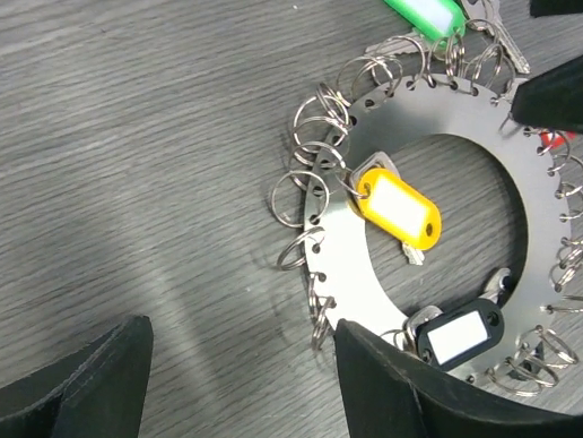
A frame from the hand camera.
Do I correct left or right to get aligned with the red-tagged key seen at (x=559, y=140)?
Right.

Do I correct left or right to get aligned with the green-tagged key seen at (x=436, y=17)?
Right.

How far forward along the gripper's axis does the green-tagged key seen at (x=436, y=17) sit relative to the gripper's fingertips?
12.8 cm.

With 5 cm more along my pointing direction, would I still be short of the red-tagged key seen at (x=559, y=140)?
Yep.

